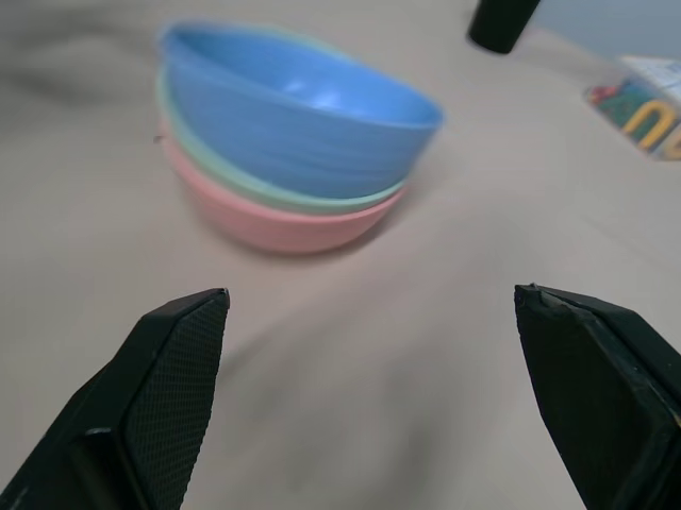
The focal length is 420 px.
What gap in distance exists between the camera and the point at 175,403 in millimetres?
70

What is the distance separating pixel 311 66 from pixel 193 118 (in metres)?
0.11

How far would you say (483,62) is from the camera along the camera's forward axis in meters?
0.49

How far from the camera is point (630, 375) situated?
0.06 metres

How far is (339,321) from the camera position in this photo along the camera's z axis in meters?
0.21

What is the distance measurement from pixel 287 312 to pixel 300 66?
0.15 metres

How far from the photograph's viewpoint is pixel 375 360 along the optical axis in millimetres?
203

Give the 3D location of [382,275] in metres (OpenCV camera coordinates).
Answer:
(0.028, 0.012, 0.242)

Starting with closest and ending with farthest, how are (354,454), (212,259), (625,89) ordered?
(354,454) < (212,259) < (625,89)

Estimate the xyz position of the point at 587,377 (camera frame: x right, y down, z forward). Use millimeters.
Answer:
(43, 21, 70)

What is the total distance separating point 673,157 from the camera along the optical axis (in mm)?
433

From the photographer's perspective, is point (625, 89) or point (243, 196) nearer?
point (243, 196)

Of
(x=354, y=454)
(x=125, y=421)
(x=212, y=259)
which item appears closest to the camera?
(x=125, y=421)

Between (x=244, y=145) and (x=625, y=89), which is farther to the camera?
(x=625, y=89)

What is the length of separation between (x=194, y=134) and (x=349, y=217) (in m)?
0.08

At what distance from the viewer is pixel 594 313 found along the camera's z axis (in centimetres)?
7.4

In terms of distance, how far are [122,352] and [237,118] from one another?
0.397ft

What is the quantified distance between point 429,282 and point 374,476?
0.11 m

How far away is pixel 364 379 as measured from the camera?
0.20m

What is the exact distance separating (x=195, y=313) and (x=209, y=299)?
11 millimetres

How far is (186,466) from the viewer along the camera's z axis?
7.4cm

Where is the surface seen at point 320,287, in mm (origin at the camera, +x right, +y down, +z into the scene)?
(-7, 18, 227)

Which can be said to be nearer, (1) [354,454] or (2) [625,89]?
(1) [354,454]
